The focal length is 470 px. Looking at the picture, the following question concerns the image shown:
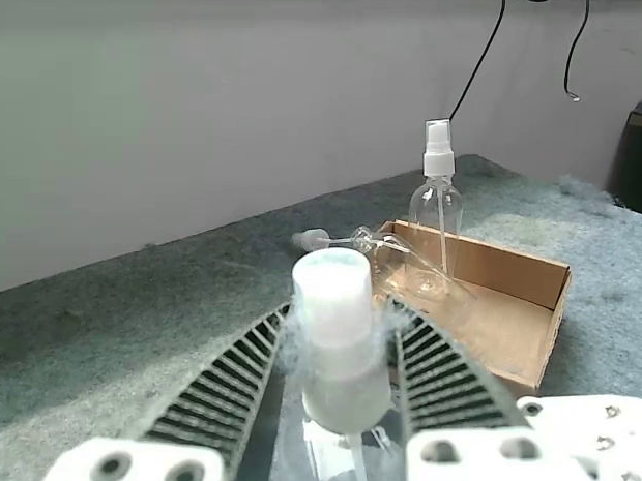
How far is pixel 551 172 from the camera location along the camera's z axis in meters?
1.012

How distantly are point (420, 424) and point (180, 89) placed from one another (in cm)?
46.0

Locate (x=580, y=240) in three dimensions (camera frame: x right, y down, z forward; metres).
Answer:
(0.286, 0.000, 0.518)

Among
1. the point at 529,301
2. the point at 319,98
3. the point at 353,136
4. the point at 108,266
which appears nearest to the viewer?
the point at 529,301

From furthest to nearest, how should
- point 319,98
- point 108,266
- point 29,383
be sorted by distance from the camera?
1. point 319,98
2. point 108,266
3. point 29,383

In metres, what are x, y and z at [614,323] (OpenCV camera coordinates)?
(0.246, 0.070, 0.393)

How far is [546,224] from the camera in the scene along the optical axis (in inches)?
21.67

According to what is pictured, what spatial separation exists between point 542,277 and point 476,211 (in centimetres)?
20.0

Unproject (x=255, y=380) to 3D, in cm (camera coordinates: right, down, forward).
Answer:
(-1.5, 3.1, 10.4)

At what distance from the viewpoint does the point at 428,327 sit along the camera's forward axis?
11.2 cm

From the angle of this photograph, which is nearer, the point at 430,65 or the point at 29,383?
the point at 29,383

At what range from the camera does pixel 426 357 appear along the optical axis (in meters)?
0.103

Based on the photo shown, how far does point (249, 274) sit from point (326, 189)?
22.0cm

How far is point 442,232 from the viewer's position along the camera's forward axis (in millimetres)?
397

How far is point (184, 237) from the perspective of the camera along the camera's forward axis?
547mm

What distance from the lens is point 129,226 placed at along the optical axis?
1.645 ft

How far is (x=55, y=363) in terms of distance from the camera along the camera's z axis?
363 mm

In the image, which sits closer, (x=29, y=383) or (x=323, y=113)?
(x=29, y=383)

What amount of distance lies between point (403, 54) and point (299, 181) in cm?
21.8

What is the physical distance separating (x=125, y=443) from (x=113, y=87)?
0.430 meters

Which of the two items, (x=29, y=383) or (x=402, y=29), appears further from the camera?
(x=402, y=29)

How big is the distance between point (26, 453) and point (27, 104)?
0.280 m

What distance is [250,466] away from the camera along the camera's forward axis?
0.287ft
